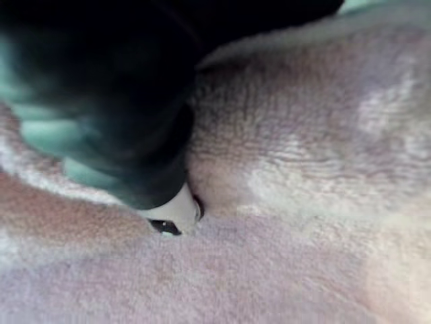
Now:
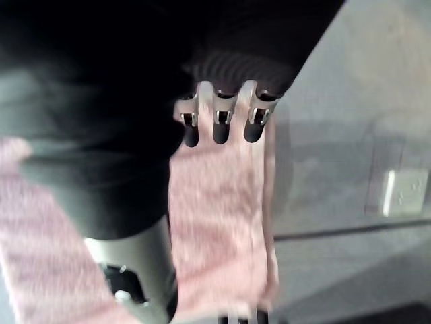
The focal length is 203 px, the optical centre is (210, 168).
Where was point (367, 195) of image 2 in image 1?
out of view
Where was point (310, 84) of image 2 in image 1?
out of view
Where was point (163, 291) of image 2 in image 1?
on the gripper
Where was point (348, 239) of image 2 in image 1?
out of view
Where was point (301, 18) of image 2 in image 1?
on the gripper
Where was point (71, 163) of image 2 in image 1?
moved
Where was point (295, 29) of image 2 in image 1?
on the gripper
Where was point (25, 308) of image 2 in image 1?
out of view
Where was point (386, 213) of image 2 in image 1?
out of view
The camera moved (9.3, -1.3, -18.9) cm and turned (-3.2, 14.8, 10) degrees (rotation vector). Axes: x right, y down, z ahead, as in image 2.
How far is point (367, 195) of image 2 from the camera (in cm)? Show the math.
In image 1: out of view, so can't triangulate
Depth ~ 40.0 cm
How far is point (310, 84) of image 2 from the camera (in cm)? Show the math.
In image 1: out of view, so can't triangulate
Depth ~ 35.5 cm
